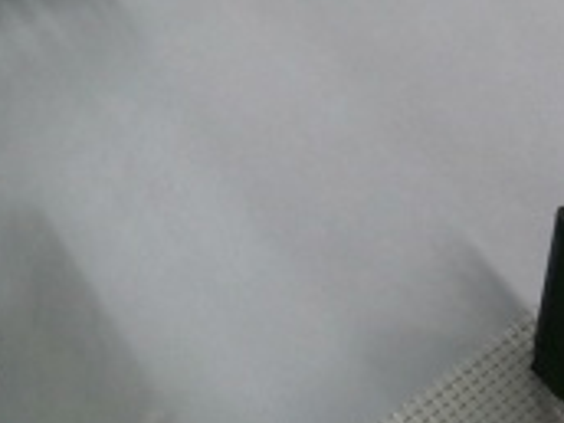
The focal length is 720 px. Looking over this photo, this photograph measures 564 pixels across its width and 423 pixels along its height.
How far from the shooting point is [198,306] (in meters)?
0.104

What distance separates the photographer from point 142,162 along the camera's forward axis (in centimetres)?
11.4

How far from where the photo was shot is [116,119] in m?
0.117

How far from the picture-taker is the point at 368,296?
108 millimetres

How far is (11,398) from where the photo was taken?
9.4cm

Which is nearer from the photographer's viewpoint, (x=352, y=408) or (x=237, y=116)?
(x=352, y=408)

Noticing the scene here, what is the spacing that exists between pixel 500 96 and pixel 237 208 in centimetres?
5.1

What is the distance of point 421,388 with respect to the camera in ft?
0.334

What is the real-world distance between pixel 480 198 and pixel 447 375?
30mm

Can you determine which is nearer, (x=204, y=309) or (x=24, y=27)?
(x=204, y=309)

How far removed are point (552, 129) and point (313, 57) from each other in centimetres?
4.2

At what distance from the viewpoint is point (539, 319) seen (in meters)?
0.104

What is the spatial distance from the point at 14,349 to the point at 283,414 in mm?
39

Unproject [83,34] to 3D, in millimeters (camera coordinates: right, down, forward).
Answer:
(-36, -32, 125)

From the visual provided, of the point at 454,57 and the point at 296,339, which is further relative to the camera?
the point at 454,57

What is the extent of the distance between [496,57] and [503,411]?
6.4 cm

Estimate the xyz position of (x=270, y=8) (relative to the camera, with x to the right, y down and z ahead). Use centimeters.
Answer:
(-0.2, -3.8, 13.2)

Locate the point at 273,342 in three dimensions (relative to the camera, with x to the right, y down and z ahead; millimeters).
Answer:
(-1, 19, 102)

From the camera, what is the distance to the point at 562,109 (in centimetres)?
12.8

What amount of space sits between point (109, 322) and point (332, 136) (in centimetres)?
4.8

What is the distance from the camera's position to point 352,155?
11.9 centimetres
